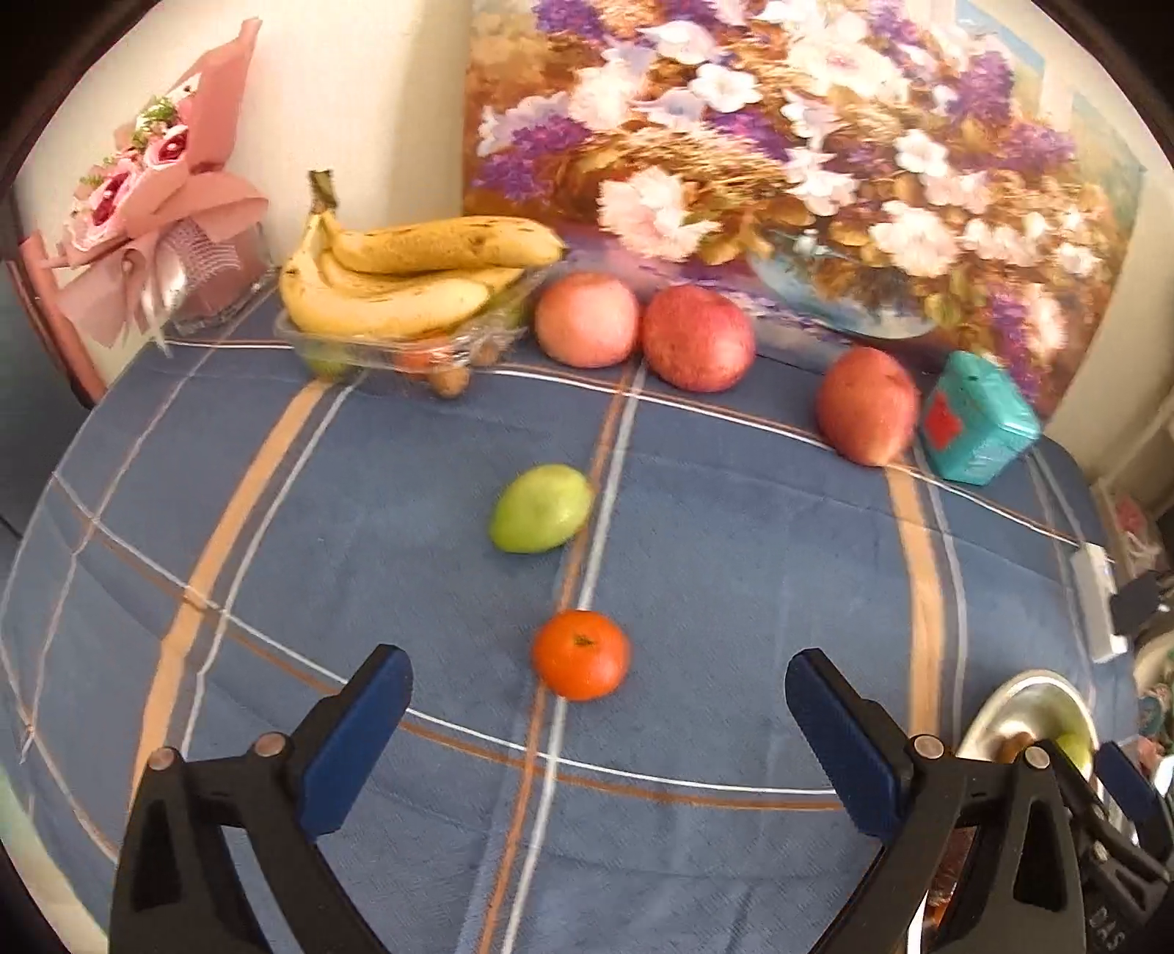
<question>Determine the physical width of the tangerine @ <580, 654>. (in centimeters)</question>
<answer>4.2</answer>
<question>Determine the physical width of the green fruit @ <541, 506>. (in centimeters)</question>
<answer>4.9</answer>
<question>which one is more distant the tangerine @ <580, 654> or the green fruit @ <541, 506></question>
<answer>green fruit</answer>
